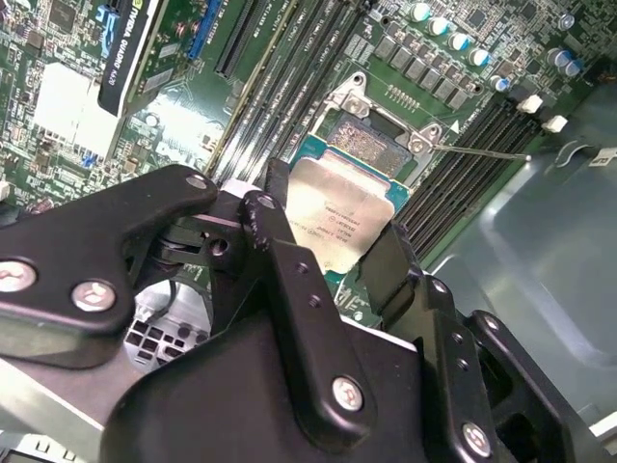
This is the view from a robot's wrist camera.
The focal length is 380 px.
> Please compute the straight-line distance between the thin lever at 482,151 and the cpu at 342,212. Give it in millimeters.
140 mm or so.
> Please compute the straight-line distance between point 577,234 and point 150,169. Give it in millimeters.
249 mm or so.
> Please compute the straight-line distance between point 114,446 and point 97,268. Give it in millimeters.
28 mm or so.
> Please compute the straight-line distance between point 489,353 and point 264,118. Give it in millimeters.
177 mm or so.
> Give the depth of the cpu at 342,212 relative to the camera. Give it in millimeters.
Estimated at 144 mm.
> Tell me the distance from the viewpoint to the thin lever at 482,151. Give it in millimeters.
I'd estimate 237 mm.
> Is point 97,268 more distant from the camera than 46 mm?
yes
